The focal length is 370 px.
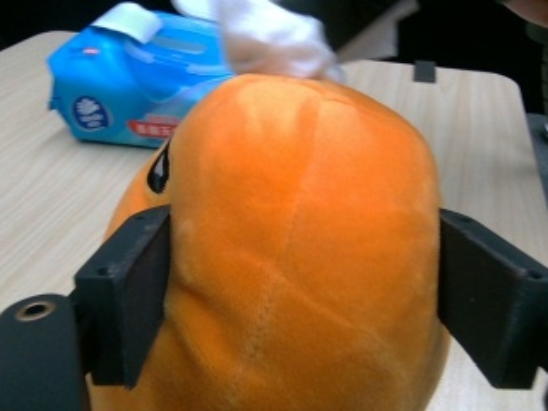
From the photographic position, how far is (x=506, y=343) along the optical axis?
70 millimetres

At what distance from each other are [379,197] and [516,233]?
0.623 ft

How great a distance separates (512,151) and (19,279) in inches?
13.49

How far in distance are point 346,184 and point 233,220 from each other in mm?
24

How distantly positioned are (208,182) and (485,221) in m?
0.210

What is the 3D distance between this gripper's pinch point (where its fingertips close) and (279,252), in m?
0.041

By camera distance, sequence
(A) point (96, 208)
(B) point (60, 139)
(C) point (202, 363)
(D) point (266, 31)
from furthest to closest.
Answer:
(B) point (60, 139), (A) point (96, 208), (D) point (266, 31), (C) point (202, 363)

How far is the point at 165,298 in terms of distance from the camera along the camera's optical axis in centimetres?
8.1

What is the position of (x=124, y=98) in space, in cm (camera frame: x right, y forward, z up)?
(-10.6, 26.0, 7.6)

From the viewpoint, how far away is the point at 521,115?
31.8 cm

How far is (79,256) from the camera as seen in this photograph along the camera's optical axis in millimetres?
219

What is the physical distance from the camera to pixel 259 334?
71 mm

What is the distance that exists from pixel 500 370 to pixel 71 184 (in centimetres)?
27.8

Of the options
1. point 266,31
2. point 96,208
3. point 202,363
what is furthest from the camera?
point 96,208

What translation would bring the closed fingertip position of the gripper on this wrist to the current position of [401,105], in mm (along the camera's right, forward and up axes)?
(108, 222, 97)

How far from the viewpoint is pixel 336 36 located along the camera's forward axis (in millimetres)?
110

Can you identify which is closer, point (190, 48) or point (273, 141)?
point (273, 141)

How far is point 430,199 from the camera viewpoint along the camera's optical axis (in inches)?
3.46

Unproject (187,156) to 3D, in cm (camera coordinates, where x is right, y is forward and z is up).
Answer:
(-2.0, 8.4, 1.1)

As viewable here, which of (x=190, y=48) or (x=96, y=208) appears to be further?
(x=190, y=48)

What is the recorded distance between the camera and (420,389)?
3.21 inches

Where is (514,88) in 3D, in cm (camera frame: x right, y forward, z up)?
(22.7, 35.4, 11.1)

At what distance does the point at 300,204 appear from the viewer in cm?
7.4

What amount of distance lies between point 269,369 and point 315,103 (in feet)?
0.183

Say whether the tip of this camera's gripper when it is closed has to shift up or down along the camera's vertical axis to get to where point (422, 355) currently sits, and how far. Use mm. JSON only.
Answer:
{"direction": "down", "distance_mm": 25}

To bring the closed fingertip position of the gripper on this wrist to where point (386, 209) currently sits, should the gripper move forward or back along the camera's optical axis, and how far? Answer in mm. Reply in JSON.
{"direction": "back", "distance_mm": 35}

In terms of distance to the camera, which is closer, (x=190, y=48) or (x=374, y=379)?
(x=374, y=379)
